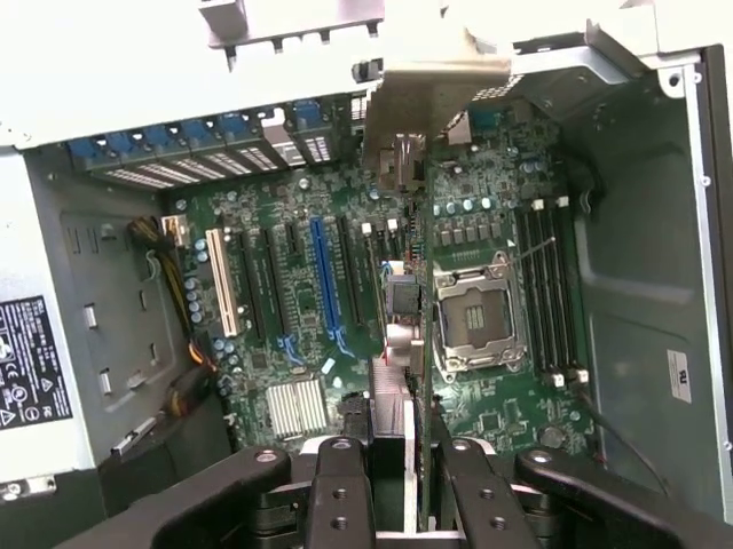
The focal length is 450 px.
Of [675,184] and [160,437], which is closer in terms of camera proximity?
[675,184]

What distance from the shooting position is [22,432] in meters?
0.228

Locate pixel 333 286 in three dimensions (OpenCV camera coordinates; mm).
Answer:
(-25, 5, 367)

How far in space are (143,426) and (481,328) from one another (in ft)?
0.843

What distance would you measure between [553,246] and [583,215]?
0.033 m

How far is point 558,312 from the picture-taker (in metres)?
0.373

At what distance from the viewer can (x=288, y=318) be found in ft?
1.212

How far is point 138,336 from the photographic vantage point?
297mm

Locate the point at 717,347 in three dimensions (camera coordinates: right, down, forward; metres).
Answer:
(0.181, 0.034, 0.229)

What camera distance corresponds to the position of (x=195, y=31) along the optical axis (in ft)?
1.206

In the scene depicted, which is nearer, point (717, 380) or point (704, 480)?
point (717, 380)

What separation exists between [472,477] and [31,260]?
233 millimetres

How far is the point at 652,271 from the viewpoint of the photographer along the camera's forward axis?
11.05 inches

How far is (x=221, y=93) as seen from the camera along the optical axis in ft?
0.692

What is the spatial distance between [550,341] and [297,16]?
13.38 inches

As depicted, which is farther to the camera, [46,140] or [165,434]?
[165,434]

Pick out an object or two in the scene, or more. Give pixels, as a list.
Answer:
- card (402, 344)

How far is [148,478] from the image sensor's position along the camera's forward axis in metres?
0.251
